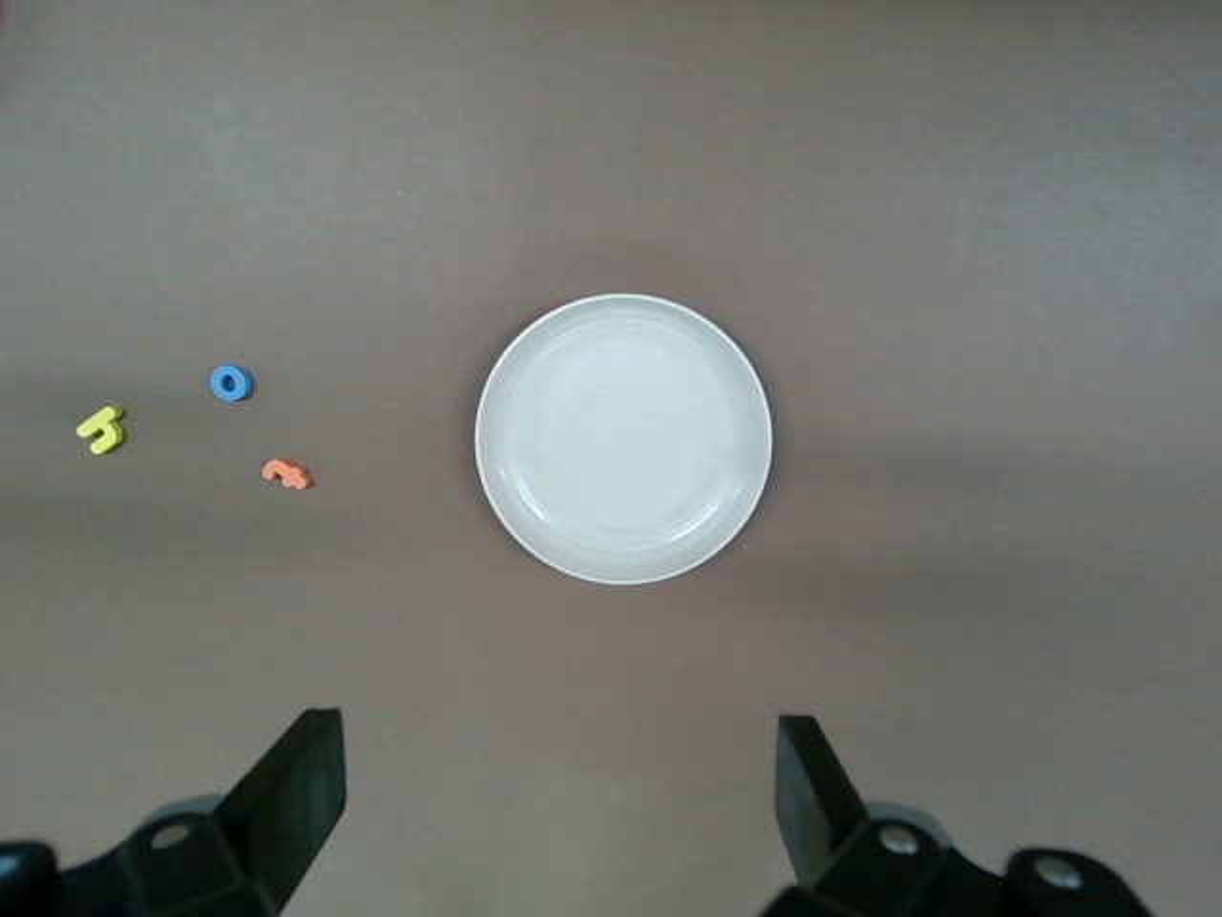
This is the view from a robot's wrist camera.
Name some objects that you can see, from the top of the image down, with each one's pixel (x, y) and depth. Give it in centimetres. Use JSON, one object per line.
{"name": "blue plastic letter", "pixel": [230, 383], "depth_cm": 51.8}
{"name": "white plate", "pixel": [621, 438], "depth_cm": 51.4}

